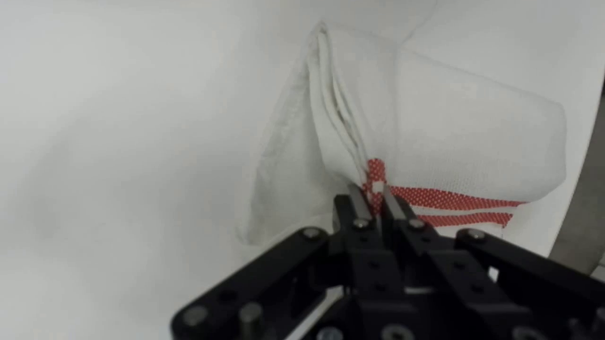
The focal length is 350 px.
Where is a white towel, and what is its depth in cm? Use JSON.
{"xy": [391, 119], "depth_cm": 17.3}
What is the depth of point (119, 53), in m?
0.192
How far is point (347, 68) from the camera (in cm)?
17.4
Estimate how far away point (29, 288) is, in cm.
20.3
